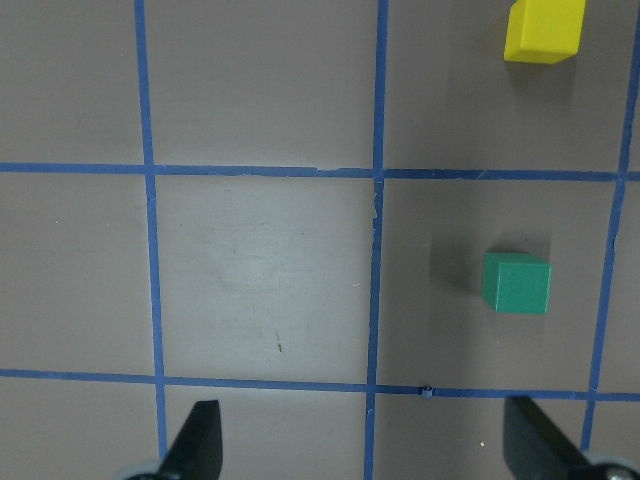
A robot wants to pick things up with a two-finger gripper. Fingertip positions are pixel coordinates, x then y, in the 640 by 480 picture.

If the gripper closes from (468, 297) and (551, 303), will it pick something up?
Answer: Yes

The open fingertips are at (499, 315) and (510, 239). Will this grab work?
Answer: Yes

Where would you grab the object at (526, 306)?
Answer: [[468, 282], [557, 272]]

